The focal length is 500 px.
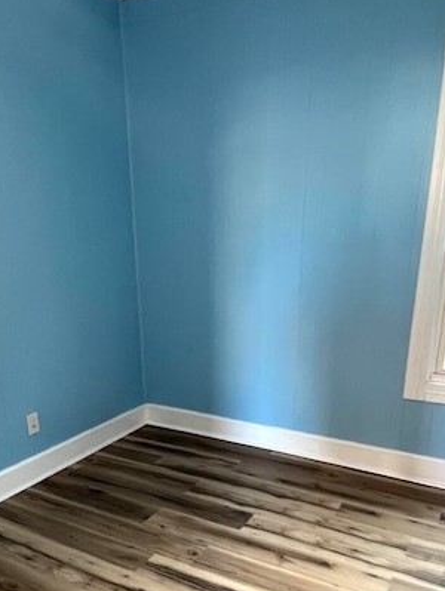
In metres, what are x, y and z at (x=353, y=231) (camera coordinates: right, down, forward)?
(0.69, -0.29, 2.79)

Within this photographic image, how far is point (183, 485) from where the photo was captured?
2680mm

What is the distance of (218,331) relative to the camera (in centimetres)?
326

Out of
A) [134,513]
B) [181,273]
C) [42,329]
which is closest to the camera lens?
[134,513]

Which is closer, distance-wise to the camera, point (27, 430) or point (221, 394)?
point (27, 430)

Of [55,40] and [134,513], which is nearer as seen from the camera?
[134,513]

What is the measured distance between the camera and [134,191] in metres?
3.45

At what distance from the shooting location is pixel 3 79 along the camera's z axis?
2667 millimetres

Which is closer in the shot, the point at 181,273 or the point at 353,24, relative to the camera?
the point at 353,24

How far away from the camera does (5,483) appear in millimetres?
2561

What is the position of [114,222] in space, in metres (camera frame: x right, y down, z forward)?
(-0.67, -0.40, 3.34)

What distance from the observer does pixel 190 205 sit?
3.28 m

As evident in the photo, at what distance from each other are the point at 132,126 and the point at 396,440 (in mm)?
2462

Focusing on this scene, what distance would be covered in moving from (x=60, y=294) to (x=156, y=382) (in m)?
0.99

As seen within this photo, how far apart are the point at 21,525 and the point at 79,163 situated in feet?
6.49

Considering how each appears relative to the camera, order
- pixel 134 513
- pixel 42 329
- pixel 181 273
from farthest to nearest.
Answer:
1. pixel 181 273
2. pixel 42 329
3. pixel 134 513

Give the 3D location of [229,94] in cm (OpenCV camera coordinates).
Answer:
(4, -104, 310)

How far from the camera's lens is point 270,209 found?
3.03m

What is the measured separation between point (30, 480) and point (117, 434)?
0.75 meters

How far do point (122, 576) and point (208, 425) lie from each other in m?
1.55

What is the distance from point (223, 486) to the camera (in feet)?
8.70

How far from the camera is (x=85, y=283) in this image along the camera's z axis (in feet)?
10.2

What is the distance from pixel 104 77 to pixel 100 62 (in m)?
0.07
